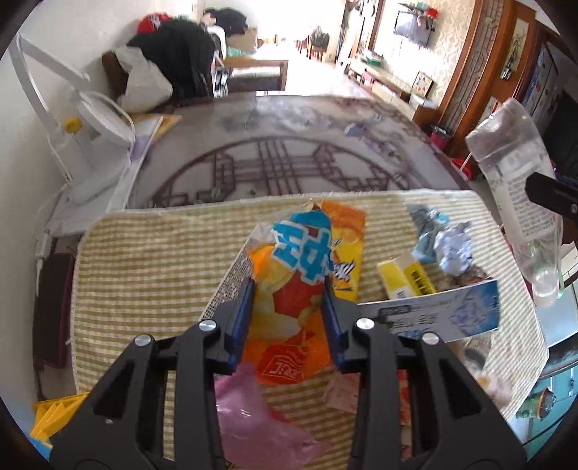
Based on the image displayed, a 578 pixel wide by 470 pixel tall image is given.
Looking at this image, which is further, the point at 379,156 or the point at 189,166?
the point at 379,156

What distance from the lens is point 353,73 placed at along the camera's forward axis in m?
2.973

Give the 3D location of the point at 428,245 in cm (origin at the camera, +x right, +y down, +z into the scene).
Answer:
(16.6, 2.1, 22.2)

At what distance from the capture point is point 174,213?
27.5 cm

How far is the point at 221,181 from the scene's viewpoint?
320 millimetres

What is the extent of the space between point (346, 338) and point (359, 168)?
1.137 feet

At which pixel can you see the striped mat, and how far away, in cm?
[151,260], 23.3 cm

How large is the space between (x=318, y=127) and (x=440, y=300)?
40.7 cm

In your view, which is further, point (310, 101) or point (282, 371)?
point (310, 101)

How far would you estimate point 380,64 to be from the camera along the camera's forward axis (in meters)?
2.681

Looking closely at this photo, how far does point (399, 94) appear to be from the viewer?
2.153 meters

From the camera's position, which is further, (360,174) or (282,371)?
(360,174)

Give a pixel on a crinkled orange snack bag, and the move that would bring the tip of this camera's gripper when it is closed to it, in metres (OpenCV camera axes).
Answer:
(292, 289), offset (0.003, -0.004, -0.021)

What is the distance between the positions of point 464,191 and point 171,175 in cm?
59.2

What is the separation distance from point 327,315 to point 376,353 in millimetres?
35

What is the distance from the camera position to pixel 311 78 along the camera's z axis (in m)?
2.806

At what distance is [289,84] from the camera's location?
2.547 metres

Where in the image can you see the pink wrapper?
[253,423]

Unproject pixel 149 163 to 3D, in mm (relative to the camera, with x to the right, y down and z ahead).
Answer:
(-249, -115, 335)

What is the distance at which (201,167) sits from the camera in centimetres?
33.6
